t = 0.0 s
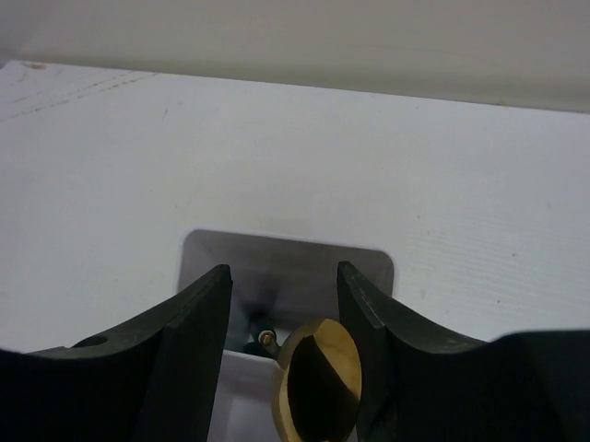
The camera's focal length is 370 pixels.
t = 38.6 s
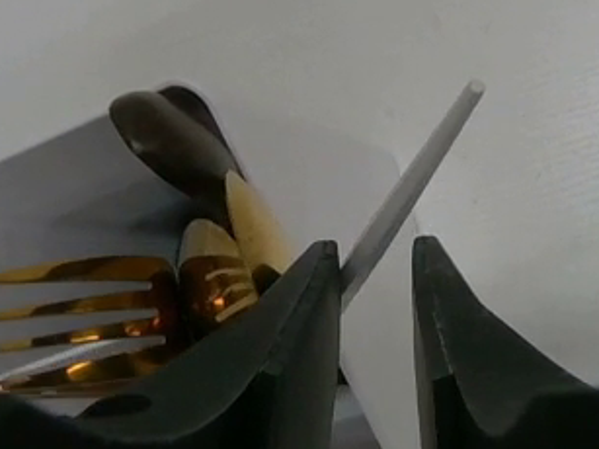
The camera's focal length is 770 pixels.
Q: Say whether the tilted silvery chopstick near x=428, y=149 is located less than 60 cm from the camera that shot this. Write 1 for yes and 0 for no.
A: 1
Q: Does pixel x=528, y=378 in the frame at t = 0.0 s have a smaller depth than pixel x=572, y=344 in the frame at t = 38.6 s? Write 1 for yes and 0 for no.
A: 1
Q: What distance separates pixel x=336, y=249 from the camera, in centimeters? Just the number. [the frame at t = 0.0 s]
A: 15.0
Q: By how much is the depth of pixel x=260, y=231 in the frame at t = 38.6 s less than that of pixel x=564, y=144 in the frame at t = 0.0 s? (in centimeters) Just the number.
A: 16.0
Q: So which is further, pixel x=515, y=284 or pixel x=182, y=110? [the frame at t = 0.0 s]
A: pixel x=182, y=110
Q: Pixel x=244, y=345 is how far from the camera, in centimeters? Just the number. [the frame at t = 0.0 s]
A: 25.9
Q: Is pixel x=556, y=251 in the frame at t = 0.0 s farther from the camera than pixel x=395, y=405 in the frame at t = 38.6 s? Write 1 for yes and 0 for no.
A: 1
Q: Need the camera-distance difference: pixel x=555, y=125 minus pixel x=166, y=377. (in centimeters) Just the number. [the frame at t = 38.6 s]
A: 17.7
